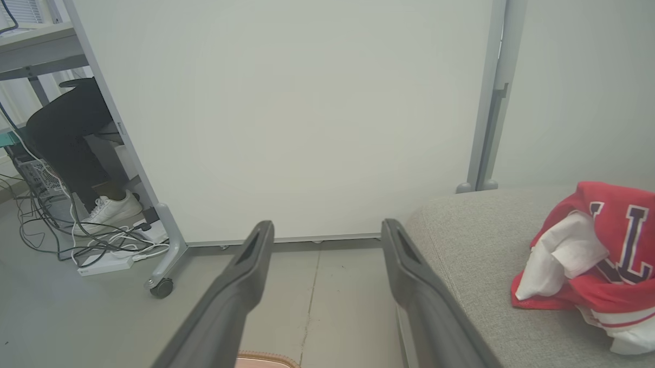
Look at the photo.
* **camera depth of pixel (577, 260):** 23.2 cm.
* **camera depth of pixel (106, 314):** 76.5 cm.
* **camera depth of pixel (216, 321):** 6.4 cm.
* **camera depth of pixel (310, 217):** 86.1 cm.
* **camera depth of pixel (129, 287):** 86.7 cm.
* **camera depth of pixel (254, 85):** 69.2 cm.
